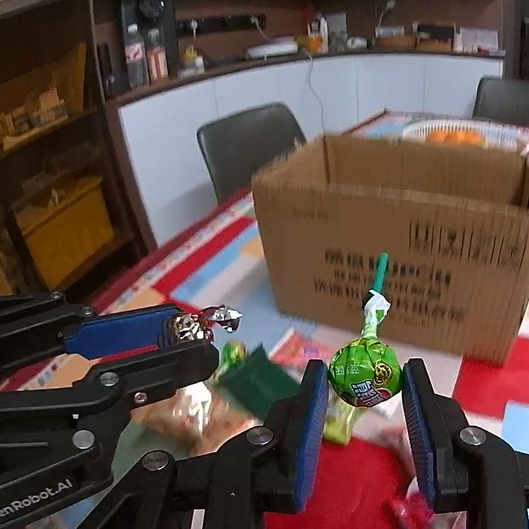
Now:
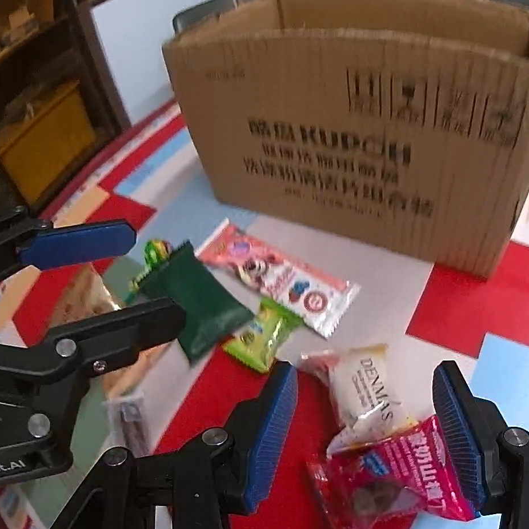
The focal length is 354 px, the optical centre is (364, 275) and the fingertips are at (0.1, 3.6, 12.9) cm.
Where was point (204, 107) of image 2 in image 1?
[285, 236]
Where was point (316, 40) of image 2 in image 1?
[391, 201]
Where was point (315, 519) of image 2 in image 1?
out of view
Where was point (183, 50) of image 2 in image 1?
[273, 189]
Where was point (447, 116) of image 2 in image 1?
[476, 252]
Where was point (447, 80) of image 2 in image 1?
[477, 229]
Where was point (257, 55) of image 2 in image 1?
[343, 205]
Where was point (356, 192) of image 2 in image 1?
[406, 307]
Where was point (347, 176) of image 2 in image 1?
[401, 295]
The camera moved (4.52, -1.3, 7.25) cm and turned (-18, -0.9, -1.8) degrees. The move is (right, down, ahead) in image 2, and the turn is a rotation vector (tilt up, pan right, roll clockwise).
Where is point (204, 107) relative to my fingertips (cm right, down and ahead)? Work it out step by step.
Match in image 1: (285, 236)
Lens distortion: too large to triangulate
Depth by eye ≈ 19.5 cm
Right of the camera ≈ -10.5 cm
Down from the camera ≈ -11.0 cm
Offset = (right, down, depth) - fingertips = (-10.5, -11.0, 19.5) - (0.1, 3.6, 12.9) = (-10.6, -14.6, 6.6) cm
Between the fingers? no
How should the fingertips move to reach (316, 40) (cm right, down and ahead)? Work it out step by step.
Match in image 1: (391, 201)
Lens distortion: too large to triangulate
Depth by eye ≈ 13.4 cm
Right of the camera ≈ -2.2 cm
Down from the camera ≈ -10.7 cm
Offset = (right, down, depth) - fingertips = (-2.2, -10.7, 13.4) - (0.1, 3.6, 12.9) = (-2.3, -14.3, 0.5) cm
Between the fingers? no
